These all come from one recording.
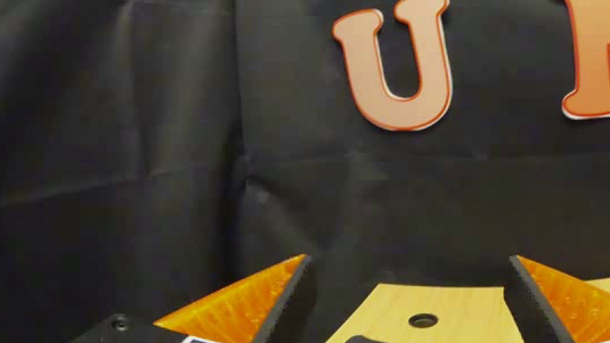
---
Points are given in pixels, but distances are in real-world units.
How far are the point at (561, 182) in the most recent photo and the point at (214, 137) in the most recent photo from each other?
Approx. 0.770 metres.
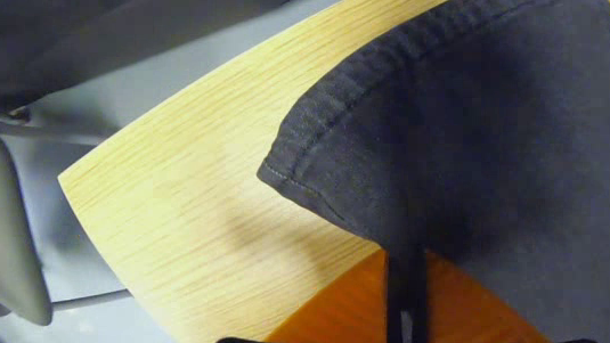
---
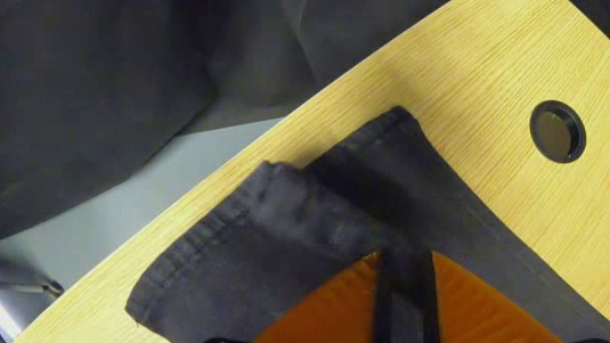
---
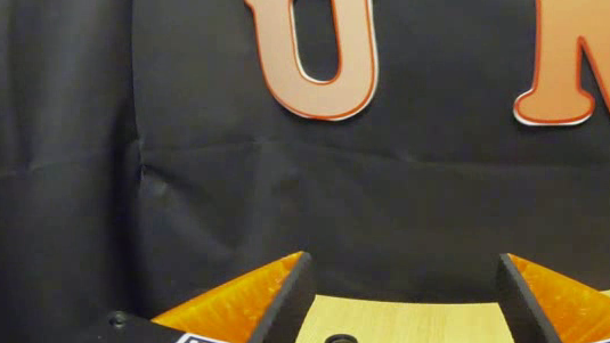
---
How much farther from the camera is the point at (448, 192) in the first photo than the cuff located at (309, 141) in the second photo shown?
0.544 metres.
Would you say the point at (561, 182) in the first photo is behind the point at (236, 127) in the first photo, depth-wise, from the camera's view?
No.
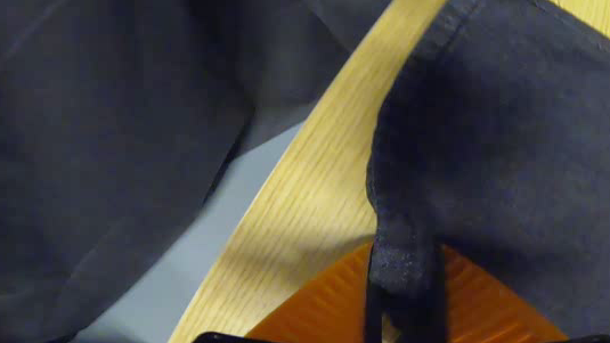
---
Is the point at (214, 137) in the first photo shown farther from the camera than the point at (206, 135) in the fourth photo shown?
Yes.
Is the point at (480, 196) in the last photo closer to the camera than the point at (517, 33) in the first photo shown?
Yes.
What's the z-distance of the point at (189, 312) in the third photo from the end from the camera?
Approx. 0.200 metres.
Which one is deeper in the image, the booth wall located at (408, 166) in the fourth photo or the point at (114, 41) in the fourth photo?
The point at (114, 41) in the fourth photo.
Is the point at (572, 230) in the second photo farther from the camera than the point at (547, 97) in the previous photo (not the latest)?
No.
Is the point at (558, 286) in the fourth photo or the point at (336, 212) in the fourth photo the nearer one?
The point at (558, 286) in the fourth photo.
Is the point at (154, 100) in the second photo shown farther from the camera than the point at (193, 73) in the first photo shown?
Yes.
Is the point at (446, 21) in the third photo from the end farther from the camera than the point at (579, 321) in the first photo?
Yes.
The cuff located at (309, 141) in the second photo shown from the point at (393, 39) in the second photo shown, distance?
Approx. 0.065 metres.
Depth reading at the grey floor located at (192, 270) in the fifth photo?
Approx. 0.967 metres.
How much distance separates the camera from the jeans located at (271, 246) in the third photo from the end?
Approx. 0.207 metres.
